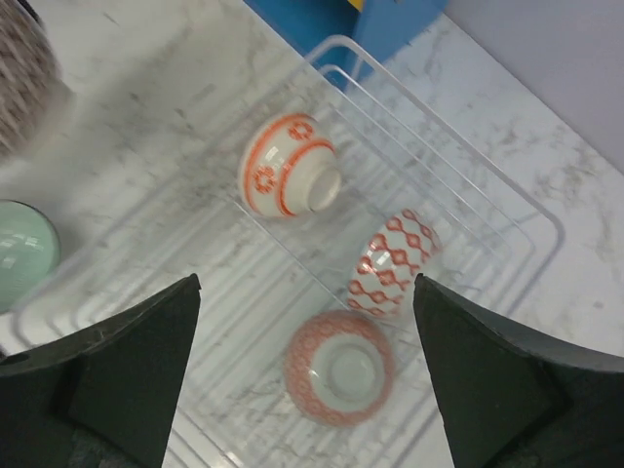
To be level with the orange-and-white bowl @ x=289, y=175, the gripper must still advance 18.1 centimetres.
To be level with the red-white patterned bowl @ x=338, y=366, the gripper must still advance 5.2 centimetres.
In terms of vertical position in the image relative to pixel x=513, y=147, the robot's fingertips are further down.
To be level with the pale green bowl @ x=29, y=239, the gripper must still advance 16.7 centimetres.
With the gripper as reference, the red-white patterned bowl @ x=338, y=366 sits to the right.
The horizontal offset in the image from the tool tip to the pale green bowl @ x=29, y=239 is 28.3 centimetres to the left.
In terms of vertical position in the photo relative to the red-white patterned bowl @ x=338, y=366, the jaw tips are further up.
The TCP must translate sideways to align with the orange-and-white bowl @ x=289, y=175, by 1.6 centimetres to the left.
